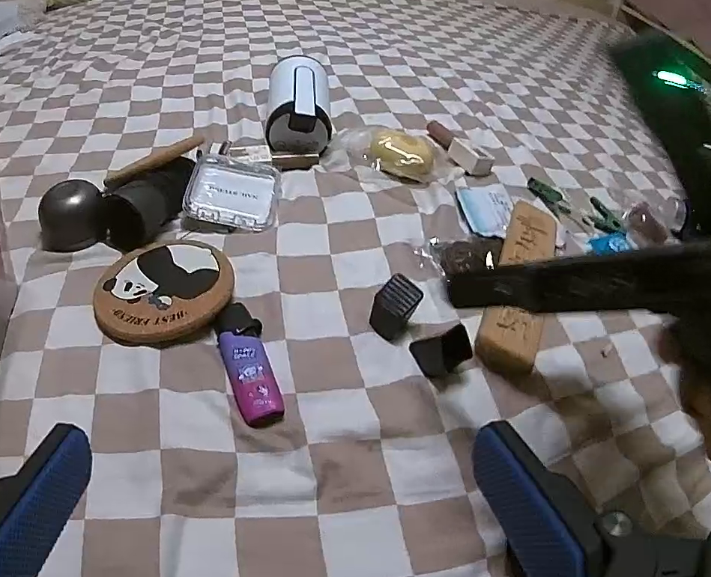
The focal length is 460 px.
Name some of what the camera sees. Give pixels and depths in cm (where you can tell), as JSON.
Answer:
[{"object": "dark bowl", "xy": [69, 215], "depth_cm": 29.2}, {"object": "clear box", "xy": [232, 193]}, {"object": "checked bed sheet", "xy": [322, 480], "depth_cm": 21.9}, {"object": "yellow sponge", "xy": [402, 154], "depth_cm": 40.7}, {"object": "white cylinder", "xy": [300, 113], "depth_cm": 38.9}, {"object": "panda coaster", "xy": [165, 290], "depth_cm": 27.9}]

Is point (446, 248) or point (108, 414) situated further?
point (446, 248)

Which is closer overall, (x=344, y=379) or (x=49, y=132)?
(x=344, y=379)

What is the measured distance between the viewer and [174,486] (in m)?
0.199

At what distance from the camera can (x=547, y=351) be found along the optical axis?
0.298m

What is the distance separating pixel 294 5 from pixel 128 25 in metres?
0.346

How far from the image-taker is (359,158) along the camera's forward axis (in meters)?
0.435

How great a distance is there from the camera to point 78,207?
0.295 meters

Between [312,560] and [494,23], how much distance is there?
1.118 meters

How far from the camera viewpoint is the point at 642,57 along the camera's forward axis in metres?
0.129

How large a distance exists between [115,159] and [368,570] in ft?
1.373

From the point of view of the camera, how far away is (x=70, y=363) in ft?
0.779

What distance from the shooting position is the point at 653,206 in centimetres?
48.5

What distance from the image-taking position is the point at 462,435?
9.73 inches

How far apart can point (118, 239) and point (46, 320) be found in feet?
0.284

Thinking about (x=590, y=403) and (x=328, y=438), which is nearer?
(x=328, y=438)

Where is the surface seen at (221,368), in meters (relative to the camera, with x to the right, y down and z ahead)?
(-0.077, 0.047, 0.256)

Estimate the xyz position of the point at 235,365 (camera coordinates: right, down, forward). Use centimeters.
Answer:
(-6.7, 4.4, 25.1)
